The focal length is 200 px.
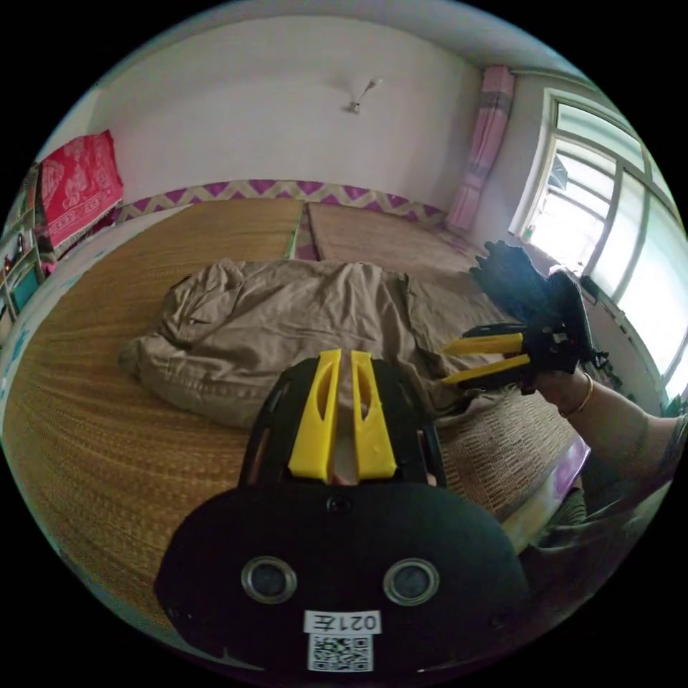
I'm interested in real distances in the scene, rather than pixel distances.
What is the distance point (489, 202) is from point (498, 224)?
0.835 ft

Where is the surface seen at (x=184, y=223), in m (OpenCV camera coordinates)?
(-0.775, -0.602, 0.657)

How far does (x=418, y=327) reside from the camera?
1.132 ft

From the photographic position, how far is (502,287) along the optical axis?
1.914ft

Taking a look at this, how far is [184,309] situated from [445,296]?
21.65 inches

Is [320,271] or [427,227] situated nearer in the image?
[320,271]

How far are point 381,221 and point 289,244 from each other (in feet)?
3.126

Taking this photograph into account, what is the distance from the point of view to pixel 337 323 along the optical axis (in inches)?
11.82

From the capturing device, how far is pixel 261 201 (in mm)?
1126

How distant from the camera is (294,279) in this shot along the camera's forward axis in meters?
0.347

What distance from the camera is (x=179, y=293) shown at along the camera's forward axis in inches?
10.27

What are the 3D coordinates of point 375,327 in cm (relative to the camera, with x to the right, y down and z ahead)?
(4.4, -3.6, 31.6)

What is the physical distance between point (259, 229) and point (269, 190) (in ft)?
3.681

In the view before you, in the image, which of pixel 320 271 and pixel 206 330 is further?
pixel 320 271

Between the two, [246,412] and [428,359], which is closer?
[246,412]

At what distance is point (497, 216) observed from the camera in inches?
49.06

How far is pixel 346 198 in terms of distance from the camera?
148.6 cm

